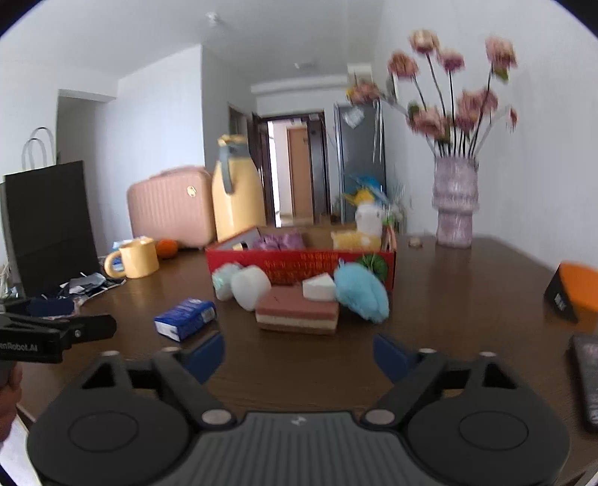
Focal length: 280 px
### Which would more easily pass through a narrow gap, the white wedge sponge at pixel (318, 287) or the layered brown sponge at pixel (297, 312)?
the white wedge sponge

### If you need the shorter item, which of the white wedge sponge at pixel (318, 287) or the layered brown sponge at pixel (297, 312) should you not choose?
the layered brown sponge

